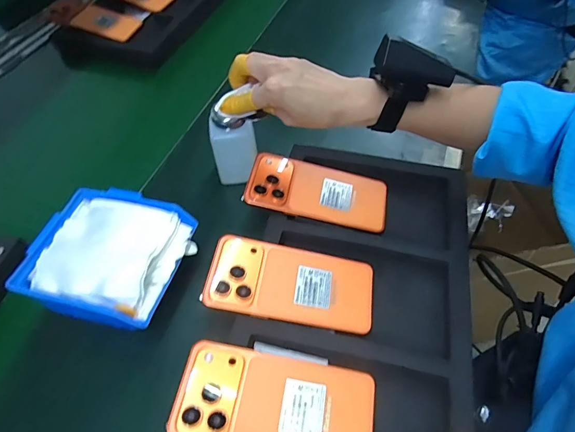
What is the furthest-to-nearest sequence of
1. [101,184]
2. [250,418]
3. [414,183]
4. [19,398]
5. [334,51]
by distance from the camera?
[334,51] > [101,184] > [414,183] > [19,398] > [250,418]

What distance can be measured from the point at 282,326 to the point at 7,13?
1.091 m

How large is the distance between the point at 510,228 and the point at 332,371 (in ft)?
2.739

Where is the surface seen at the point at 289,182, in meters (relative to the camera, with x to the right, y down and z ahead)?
(0.003, -0.039, 0.450)

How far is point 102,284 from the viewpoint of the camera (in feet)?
1.206

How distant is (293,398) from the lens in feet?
1.066

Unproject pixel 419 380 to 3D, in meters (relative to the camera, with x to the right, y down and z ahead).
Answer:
(0.116, 0.143, 0.327)

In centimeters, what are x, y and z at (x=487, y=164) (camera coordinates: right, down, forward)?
(18.9, -4.9, 34.9)

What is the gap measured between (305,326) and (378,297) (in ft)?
0.268

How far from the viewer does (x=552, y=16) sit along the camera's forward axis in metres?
0.894

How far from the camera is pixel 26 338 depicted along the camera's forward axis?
1.289 ft

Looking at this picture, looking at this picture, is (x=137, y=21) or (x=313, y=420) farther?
(x=137, y=21)

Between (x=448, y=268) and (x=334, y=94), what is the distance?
8.30 inches

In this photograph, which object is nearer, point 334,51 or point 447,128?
point 447,128

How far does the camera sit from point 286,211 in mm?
431

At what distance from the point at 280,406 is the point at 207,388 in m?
0.063

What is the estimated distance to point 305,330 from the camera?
1.178 ft

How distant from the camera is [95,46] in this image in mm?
697

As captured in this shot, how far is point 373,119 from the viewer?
0.377 metres

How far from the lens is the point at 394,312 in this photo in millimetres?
372

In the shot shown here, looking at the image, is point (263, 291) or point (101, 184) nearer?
point (263, 291)

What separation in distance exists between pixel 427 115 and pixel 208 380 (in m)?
0.315

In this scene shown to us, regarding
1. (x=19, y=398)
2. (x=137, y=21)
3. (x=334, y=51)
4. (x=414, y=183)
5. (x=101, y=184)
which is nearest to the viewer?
(x=19, y=398)
